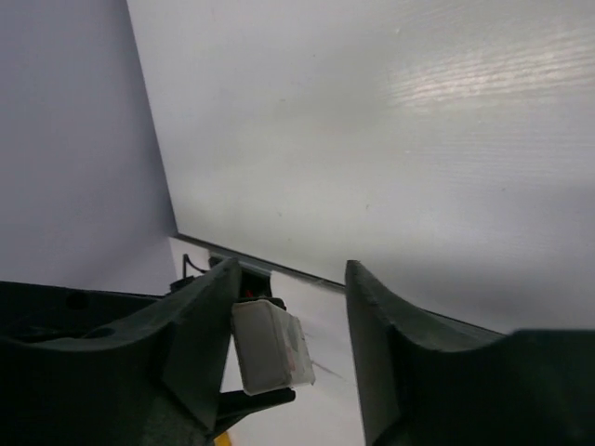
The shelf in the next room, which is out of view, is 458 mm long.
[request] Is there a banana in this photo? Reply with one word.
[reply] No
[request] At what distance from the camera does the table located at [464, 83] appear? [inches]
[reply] 11.7
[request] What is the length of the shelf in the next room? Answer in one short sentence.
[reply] The shelf in the next room is 458 mm long.
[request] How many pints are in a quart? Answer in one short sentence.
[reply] There are 2 pints in a quart.
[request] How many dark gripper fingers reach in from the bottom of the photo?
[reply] There are two dark gripper fingers.
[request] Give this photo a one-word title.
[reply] Gripper
